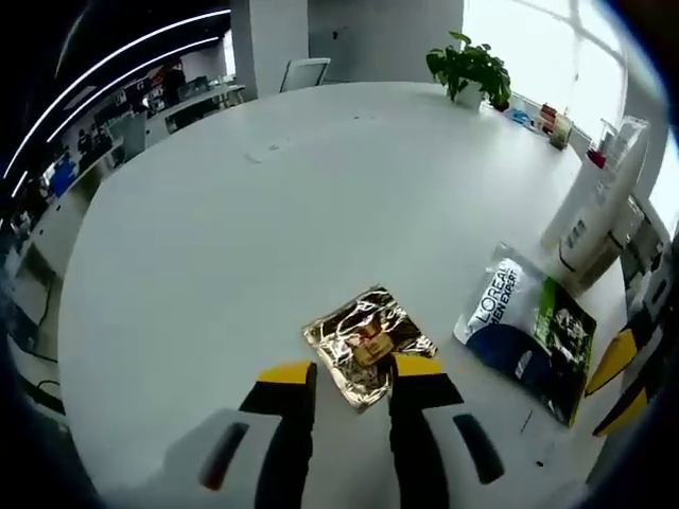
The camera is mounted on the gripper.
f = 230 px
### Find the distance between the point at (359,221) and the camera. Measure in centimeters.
Approx. 19.9 centimeters.

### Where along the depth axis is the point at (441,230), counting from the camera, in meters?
Approx. 0.192 meters.

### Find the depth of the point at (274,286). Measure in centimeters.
Approx. 15.6 centimeters.

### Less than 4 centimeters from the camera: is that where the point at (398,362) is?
No.

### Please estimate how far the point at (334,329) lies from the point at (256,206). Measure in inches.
Approx. 6.0 inches.

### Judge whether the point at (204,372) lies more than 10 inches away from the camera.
No.

